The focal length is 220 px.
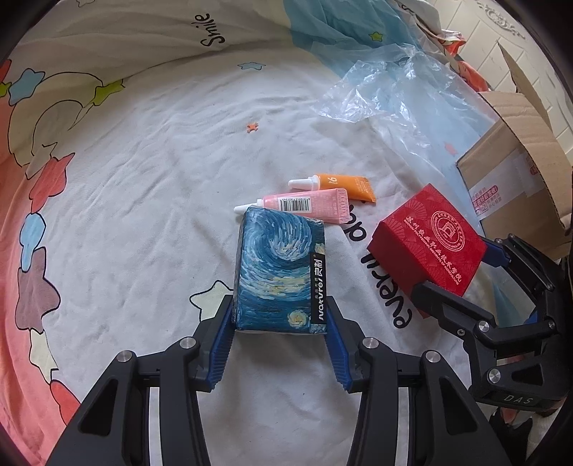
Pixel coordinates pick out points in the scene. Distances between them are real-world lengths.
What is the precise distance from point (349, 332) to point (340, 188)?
9.6 centimetres

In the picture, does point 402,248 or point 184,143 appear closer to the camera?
point 402,248

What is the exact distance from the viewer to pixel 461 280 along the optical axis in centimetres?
9.5

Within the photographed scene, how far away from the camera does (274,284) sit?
3.94 inches

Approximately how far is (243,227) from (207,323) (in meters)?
0.051

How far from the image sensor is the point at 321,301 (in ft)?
0.337

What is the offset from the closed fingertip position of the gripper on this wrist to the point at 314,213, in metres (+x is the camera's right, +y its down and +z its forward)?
(0.024, -0.055, 0.007)

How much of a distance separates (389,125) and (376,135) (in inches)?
0.83

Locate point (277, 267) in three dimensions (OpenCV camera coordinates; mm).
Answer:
(0, 11, 104)

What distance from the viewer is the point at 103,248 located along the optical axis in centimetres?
12.3

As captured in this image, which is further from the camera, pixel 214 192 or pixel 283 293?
pixel 214 192

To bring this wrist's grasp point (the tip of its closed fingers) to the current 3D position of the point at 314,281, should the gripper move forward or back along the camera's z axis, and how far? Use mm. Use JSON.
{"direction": "back", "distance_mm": 25}

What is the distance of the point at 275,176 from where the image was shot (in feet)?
0.512

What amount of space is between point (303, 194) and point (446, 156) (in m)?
0.231

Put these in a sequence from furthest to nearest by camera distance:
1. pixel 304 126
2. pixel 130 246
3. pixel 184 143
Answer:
pixel 304 126
pixel 184 143
pixel 130 246

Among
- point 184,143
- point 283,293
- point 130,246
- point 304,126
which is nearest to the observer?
point 283,293

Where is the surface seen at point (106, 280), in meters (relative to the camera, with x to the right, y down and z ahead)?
(-0.118, 0.024, 0.117)

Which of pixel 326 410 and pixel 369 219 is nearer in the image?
pixel 326 410

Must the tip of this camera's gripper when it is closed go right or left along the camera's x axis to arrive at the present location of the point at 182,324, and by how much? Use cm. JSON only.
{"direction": "left", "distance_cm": 5.7}

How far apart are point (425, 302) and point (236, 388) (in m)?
0.119

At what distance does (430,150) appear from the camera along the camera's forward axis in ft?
0.653

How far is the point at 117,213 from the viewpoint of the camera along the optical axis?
0.433 feet

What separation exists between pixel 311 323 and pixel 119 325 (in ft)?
0.397

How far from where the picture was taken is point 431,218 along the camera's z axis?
0.376ft

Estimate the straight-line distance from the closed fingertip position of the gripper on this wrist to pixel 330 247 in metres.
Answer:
0.049

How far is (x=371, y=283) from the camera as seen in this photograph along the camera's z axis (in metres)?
0.140

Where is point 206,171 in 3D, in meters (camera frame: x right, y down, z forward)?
(-0.052, -0.054, 0.150)
